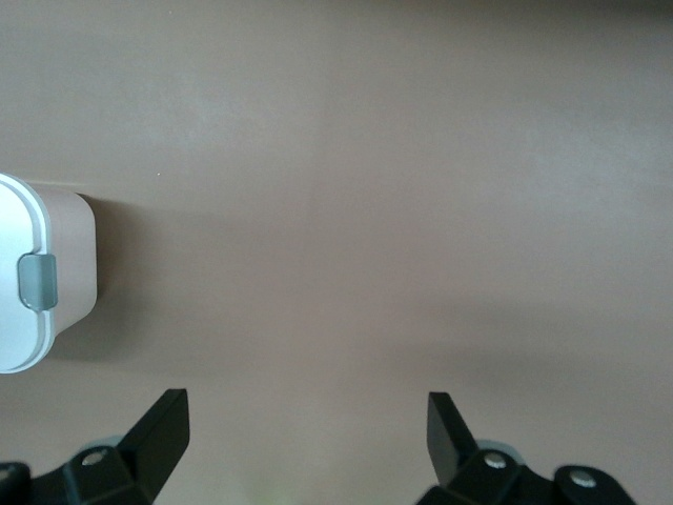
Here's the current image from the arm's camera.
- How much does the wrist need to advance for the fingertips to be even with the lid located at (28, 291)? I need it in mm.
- 284 mm.
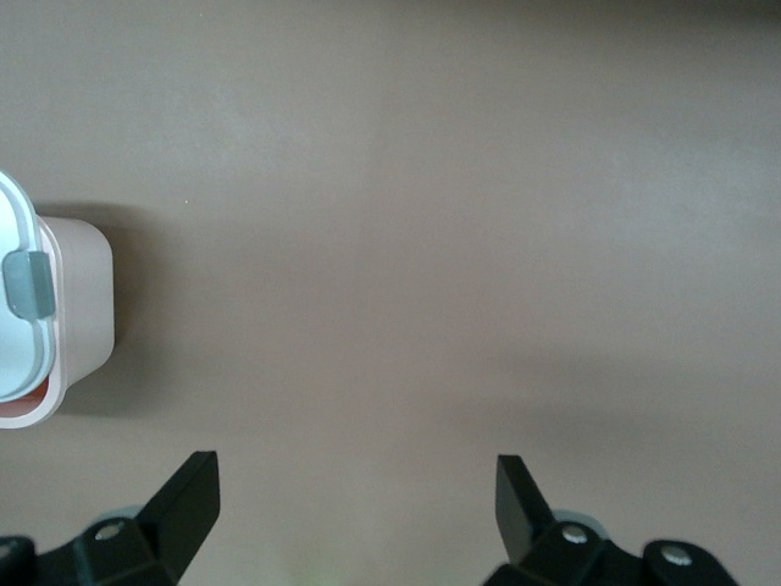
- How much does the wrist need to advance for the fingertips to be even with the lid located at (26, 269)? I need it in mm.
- 278 mm.
